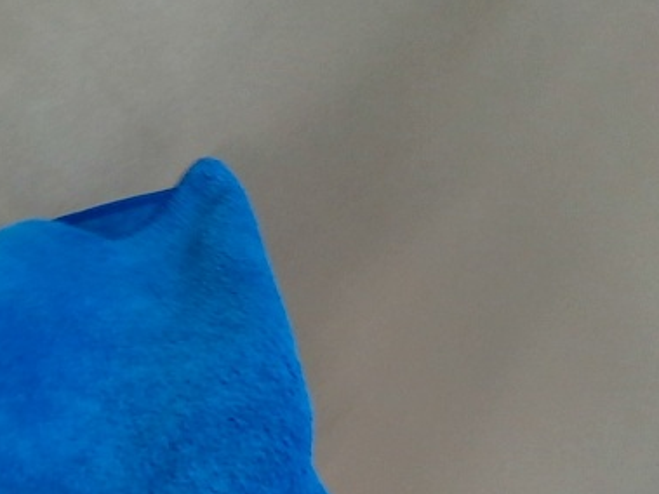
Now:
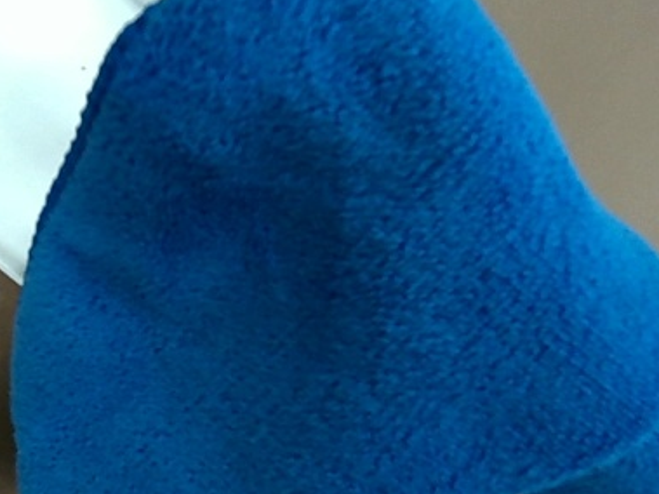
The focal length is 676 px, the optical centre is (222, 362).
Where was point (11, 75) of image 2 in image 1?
out of view
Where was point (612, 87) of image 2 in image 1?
[430, 231]
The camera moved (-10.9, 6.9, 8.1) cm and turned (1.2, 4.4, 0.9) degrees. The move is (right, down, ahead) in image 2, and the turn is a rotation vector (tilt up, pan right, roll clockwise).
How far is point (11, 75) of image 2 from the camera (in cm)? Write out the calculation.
Same point in image 1: out of view, so can't triangulate
Depth ≈ 21.0 cm
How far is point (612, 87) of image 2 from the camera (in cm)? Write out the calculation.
Same point in image 1: (430, 231)
Lens distortion: small
With the camera's turn undone = (430, 231) rotated by (-1.2, -4.4, -0.9) degrees = (372, 245)
Parallax in x = 372 - 612 = -240 px
Pixels from centre = 372 - 222 = 150 px
Depth = (focal length * move right - pixels from centre * move ahead) / parallax = (676 * (-10.9) - 150 * 8.1) / (-240) = (-7368.4 - 1215) / (-240) = -8583.4 / (-240) = 35.8 cm
